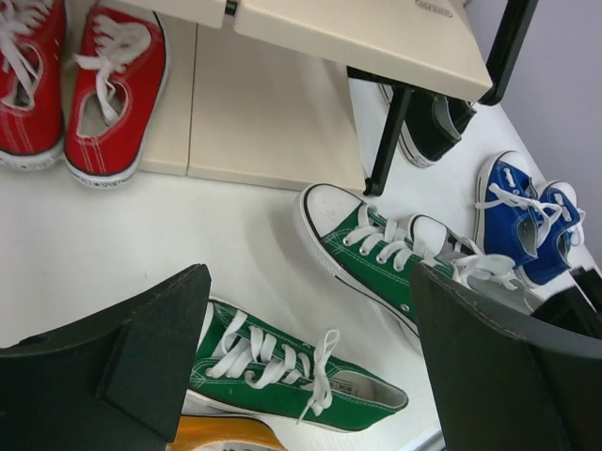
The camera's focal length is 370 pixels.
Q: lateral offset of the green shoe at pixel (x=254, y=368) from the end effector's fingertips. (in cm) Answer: 4.7 centimeters to the left.
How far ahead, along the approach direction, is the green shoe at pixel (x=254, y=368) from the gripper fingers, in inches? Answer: About 1.2 inches.
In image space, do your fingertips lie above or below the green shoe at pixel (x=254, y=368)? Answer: Above.
